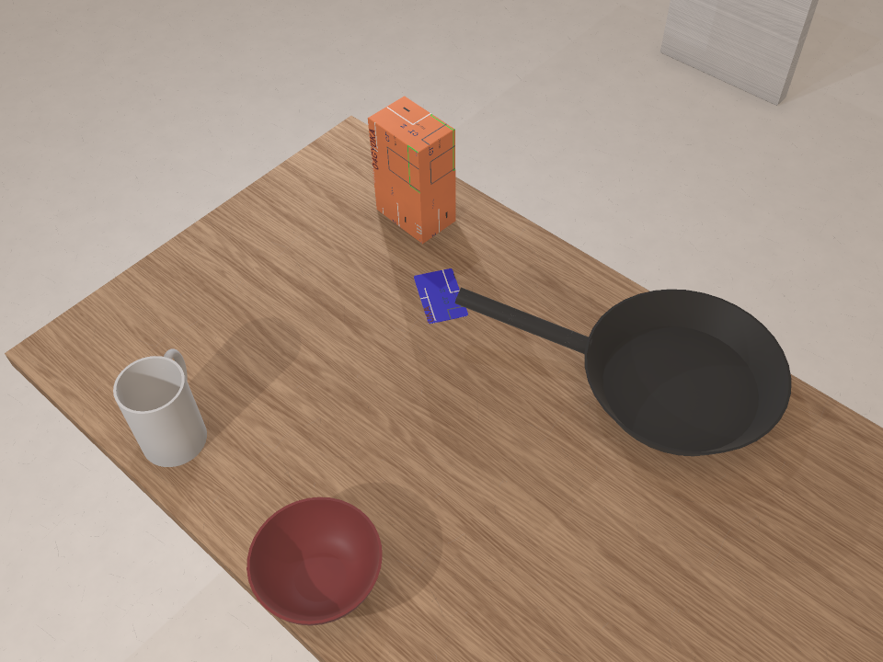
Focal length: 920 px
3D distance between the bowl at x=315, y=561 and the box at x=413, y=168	50.4 cm
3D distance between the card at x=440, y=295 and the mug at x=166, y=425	39.7 cm
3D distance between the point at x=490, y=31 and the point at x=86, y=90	124.1 cm
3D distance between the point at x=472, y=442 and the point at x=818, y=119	198.1 cm
